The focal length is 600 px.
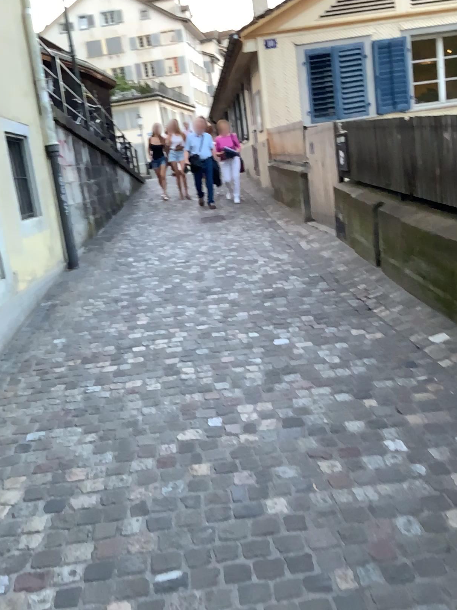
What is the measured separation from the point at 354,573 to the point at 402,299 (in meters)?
2.78

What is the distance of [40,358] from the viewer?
409 centimetres

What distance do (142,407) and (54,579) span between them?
1254mm

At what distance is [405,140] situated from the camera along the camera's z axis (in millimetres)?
4393

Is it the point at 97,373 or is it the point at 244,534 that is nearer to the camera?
the point at 244,534

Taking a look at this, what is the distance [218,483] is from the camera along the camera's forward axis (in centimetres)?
242

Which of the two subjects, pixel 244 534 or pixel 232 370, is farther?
pixel 232 370

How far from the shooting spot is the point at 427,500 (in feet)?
7.20

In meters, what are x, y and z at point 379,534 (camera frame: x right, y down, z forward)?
(0.51, 0.77, 2.04)

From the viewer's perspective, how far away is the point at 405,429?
2.69m

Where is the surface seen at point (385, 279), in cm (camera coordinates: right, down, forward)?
(128, -21, 490)

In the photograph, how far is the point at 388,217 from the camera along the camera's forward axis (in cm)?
465

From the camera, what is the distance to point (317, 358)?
11.8ft

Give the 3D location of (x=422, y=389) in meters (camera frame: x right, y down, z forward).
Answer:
(0.98, 0.43, 3.05)

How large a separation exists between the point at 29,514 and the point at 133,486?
402mm

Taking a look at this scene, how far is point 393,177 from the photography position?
4783 mm

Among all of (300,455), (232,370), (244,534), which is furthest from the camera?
(232,370)

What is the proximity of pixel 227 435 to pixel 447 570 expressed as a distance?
1.17 m

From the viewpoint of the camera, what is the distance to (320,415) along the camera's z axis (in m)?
2.91

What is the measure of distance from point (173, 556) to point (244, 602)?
317 millimetres

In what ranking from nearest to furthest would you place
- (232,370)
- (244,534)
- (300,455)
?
1. (244,534)
2. (300,455)
3. (232,370)

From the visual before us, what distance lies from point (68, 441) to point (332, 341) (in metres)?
1.74
